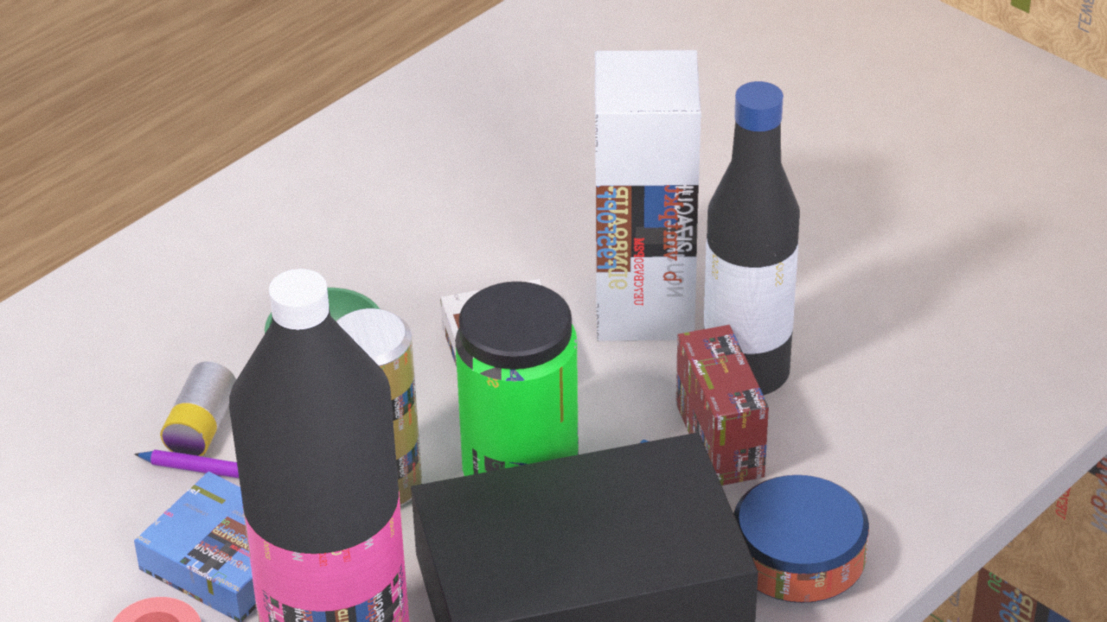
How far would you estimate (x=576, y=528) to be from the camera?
1.519m

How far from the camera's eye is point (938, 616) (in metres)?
2.466

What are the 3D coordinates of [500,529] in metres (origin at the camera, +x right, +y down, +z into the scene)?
(-0.032, 0.132, 1.519)

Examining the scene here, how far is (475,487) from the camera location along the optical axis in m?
1.546

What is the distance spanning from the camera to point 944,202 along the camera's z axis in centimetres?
184.9

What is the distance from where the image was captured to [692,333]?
1648 millimetres

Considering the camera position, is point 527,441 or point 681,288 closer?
point 527,441

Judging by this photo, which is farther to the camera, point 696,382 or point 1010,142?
point 1010,142

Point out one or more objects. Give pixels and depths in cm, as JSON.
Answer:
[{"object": "bottle", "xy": [755, 240], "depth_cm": 160.4}]

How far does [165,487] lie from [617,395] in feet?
1.011

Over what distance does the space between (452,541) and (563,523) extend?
2.68 inches

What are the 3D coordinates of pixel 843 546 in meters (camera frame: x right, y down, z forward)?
(0.179, 0.145, 1.543)

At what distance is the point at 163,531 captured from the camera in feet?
5.152

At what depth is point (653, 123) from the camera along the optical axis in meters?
1.615

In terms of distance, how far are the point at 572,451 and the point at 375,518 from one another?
0.835 feet

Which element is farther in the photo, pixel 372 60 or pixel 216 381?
pixel 372 60

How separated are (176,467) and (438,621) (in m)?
0.229

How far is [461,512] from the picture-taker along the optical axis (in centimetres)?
153.0
